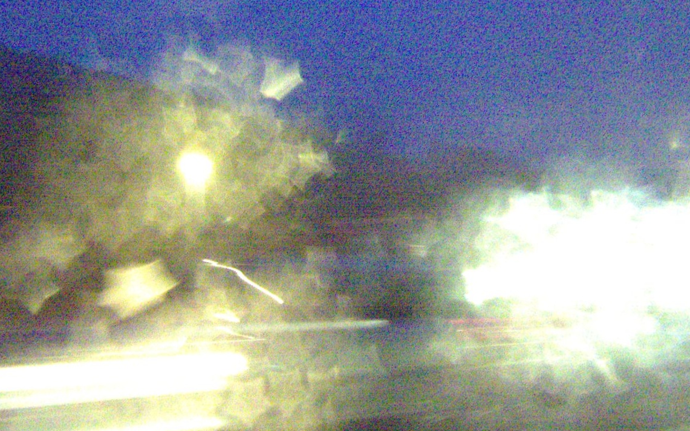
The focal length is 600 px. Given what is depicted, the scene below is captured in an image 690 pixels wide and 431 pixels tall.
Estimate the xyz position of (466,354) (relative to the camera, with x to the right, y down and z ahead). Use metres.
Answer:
(1.05, 1.17, 5.20)

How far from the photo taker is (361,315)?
189 inches

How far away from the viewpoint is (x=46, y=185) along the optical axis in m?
35.1

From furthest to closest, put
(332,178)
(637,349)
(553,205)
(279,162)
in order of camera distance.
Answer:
1. (332,178)
2. (279,162)
3. (553,205)
4. (637,349)

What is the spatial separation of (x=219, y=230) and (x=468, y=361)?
46.2 meters

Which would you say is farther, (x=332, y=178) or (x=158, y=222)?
(x=332, y=178)

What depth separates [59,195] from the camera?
35972 millimetres

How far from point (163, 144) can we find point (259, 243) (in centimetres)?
926

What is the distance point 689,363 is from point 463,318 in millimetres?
5188

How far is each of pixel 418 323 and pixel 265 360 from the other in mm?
1361

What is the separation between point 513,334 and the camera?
18.2ft

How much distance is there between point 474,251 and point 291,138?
35.7 meters

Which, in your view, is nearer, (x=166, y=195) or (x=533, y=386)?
(x=533, y=386)

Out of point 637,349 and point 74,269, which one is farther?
point 74,269

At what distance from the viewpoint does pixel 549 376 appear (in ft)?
18.7

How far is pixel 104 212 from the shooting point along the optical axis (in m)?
35.9

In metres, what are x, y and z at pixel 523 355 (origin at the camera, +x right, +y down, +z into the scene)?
(1.63, 1.24, 5.49)

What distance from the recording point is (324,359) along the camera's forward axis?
4.50 m

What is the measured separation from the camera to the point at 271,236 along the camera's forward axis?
33452 millimetres

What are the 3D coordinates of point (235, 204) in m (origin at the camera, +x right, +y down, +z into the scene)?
(-9.42, -0.93, 50.57)

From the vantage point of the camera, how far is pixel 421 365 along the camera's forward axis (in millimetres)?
4919

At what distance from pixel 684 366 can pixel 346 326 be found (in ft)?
20.7

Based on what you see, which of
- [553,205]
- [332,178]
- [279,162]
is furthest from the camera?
[332,178]
